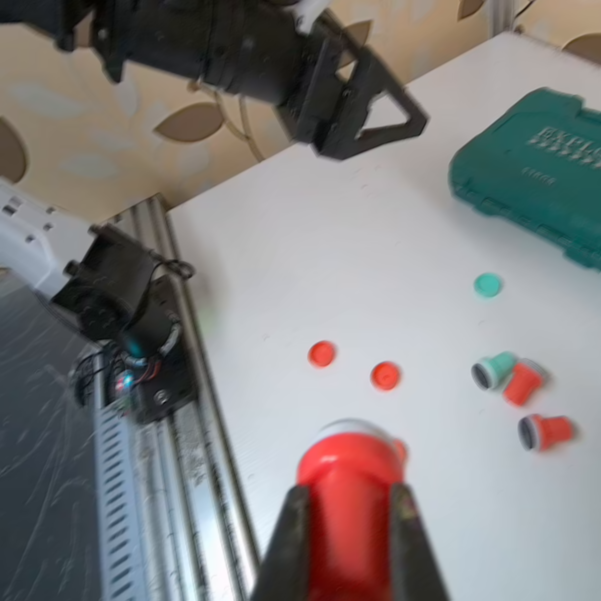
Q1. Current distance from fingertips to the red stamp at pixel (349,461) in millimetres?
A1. 11 mm

